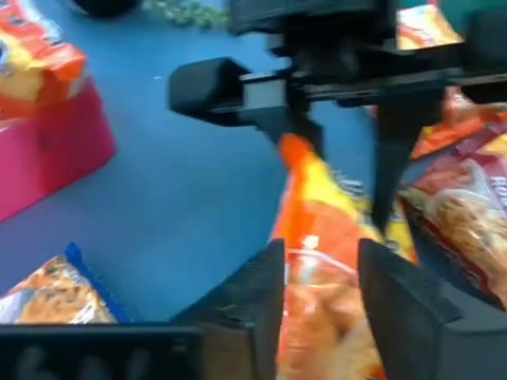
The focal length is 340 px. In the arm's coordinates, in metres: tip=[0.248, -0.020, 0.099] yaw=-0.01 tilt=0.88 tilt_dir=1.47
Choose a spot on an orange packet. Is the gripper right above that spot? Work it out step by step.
Orange packet: pixel (317, 258)
Going straight down, the gripper lands at: (315, 266)
Offset right in the picture ≈ 0.001 m
Offset up in the picture ≈ 0.003 m
Picture right, in the arm's axes = (cos(yaw), sin(yaw)) = (cos(-0.01), sin(-0.01)) = (1.000, -0.010)
Picture up, in the arm's axes = (-sin(yaw), cos(yaw)) = (0.010, 1.000)
Move = offset right × picture right + offset up × picture up = 0.001 × (1.000, -0.010) + 0.003 × (0.010, 1.000) = (0.001, 0.003) m
Target = tip + move = (0.248, -0.020) + (0.001, 0.003) = (0.249, -0.017) m
Length of the move = √(0.001² + 0.003²) = 0.003 m
Lined up (within 0.02 m)? 0.003 < 0.02, so yes
